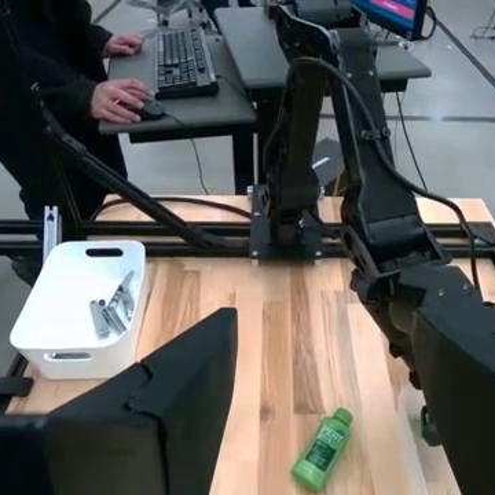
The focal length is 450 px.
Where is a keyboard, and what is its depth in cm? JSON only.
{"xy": [183, 62], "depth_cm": 118.9}
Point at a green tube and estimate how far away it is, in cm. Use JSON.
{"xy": [315, 465], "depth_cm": 49.5}
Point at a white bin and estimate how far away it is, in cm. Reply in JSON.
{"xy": [50, 322], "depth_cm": 61.4}
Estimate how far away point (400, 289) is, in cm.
40.0
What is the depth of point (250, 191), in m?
0.909
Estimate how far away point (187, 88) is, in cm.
108.3
